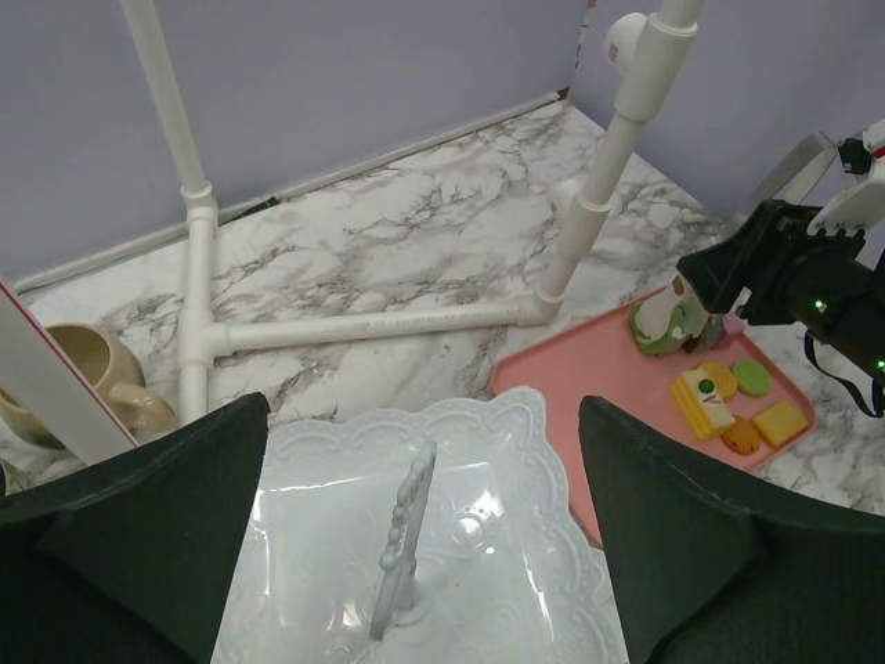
Which sideways move, left or right, gets the gripper away from the white tiered-stand plate at (517, 580)?

left

To get the beige mug at (108, 365) over to the white tiered-stand plate at (517, 580), would it have to go right or left in the image?

right

From the camera's viewpoint, does the white tiered-stand plate at (517, 580) sit closer or farther than the beige mug at (108, 365)?

closer

